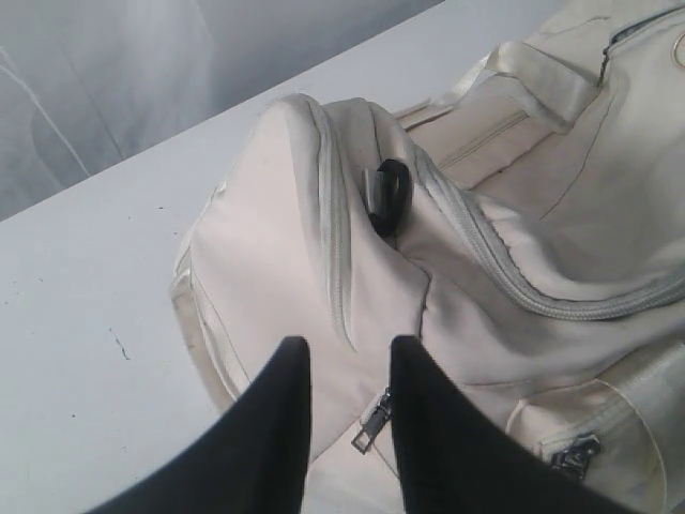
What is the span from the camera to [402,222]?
0.27 meters

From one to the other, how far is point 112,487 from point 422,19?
68.4 centimetres

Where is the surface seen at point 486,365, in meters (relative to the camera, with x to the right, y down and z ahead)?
(0.058, 0.053, 0.211)

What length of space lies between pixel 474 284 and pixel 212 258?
221 mm

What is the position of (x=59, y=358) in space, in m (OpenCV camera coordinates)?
(-0.232, 0.103, 0.439)

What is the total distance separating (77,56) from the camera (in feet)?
1.98

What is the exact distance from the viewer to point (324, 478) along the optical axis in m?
0.32

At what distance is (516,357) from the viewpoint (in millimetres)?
207

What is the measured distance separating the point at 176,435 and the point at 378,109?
262 mm

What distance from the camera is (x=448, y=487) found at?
0.211ft

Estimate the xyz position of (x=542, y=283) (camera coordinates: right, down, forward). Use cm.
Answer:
(8.6, 2.1, 22.7)

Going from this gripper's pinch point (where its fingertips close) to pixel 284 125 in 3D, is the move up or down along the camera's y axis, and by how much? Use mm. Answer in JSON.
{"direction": "up", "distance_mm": 95}

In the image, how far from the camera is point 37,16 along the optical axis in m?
0.56

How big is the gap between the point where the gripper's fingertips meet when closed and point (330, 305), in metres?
0.13

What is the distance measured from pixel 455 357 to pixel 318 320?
0.437ft

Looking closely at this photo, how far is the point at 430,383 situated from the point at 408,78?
0.60 metres

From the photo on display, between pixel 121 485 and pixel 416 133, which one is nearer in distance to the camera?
pixel 121 485

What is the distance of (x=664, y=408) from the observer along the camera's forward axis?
0.20 m

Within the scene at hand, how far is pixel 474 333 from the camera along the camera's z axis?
0.21 meters

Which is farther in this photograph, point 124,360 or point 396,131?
point 124,360

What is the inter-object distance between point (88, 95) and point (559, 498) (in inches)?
26.97

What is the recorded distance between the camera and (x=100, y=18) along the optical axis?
597 millimetres

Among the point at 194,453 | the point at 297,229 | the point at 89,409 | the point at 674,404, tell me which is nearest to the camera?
the point at 194,453

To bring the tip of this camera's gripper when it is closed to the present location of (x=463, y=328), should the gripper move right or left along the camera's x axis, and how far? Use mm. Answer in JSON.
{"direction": "right", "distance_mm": 49}

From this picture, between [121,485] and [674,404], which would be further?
[121,485]

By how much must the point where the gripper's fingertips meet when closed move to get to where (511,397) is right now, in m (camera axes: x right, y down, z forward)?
(0.067, 0.034, 0.094)

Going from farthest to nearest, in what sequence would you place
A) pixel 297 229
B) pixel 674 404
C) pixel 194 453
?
pixel 297 229 → pixel 674 404 → pixel 194 453
